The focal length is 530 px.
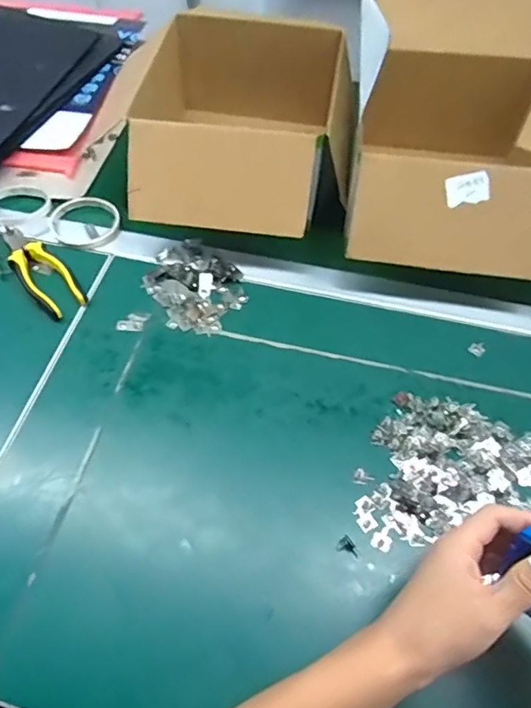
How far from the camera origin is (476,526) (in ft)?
1.202

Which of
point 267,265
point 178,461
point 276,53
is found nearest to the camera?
point 178,461

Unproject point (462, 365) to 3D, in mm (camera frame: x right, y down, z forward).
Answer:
(204, 13, 569)

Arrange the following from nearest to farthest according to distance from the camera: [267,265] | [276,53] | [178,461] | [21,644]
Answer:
[21,644] → [178,461] → [267,265] → [276,53]

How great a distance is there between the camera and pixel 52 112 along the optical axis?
76.2 cm

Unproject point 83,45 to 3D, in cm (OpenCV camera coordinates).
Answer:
(-28.3, -47.9, 82.3)

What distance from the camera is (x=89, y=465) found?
49.3cm

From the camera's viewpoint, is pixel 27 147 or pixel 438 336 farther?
pixel 27 147

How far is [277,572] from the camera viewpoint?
451 millimetres

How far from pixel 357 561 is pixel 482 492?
130 mm

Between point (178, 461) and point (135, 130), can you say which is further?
point (135, 130)

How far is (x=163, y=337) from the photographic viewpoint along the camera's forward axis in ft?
1.867

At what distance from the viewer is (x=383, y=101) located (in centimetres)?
73.9

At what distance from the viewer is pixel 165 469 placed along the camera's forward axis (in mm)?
498

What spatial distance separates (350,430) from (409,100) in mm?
463

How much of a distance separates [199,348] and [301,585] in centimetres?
25.0

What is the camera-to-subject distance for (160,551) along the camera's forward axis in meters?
0.463

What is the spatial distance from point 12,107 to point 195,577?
0.672 m

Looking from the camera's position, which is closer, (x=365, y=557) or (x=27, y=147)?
(x=365, y=557)

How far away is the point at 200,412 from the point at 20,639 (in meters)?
0.239

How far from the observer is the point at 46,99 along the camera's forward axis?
2.488 ft

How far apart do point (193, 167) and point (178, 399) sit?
0.794ft

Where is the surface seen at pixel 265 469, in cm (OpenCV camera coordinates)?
(-0.1, 10.6, 48.9)
